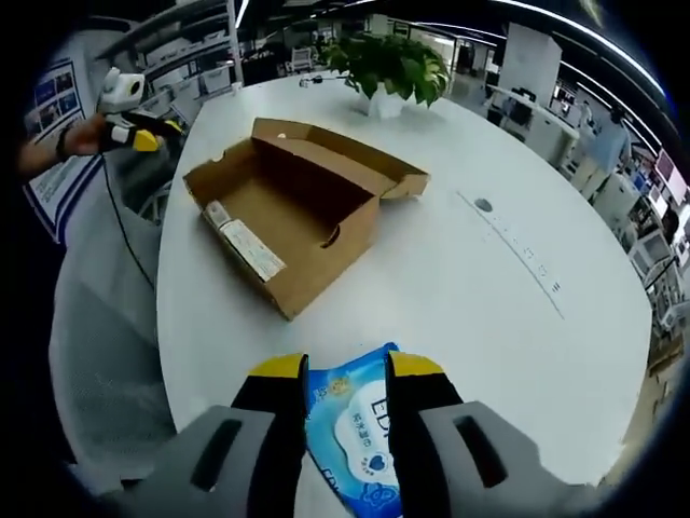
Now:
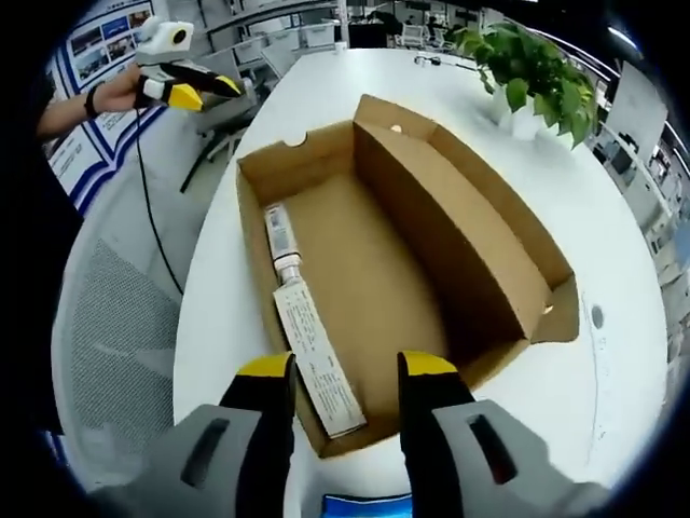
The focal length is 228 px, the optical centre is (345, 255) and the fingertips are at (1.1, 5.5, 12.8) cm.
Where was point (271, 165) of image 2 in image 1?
[205, 177]
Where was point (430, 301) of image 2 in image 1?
[323, 226]
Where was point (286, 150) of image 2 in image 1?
[213, 165]
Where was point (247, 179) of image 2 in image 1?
[191, 189]
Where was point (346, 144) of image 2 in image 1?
[251, 152]
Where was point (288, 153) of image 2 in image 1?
[215, 167]
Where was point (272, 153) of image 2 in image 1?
[204, 168]
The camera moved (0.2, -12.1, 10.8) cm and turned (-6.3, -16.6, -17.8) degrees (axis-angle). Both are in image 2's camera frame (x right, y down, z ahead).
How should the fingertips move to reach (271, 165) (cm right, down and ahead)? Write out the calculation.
Same point in image 1: (205, 177)
Lens distortion: too large to triangulate
Estimated depth ≈ 24.9 cm
Right of the camera ≈ -9.0 cm
Down from the camera ≈ -10.8 cm
Offset = (right, down, depth) - fingertips = (-9.0, -10.8, 24.9) - (1.1, 5.5, 12.8) = (-10.1, -16.3, 12.1) cm
If I closed now, would that point be between the fingertips? no
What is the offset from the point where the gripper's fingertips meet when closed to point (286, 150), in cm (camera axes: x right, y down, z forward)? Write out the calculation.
Same point in image 1: (213, 165)
Lens distortion: too large to triangulate
Estimated depth ≈ 24.2 cm
Right of the camera ≈ -7.0 cm
Down from the camera ≈ -12.4 cm
Offset = (right, down, depth) - fingertips = (-7.0, -12.4, 24.2) - (1.1, 5.5, 12.8) = (-8.1, -17.9, 11.4) cm
If I closed now, would that point be between the fingertips? no
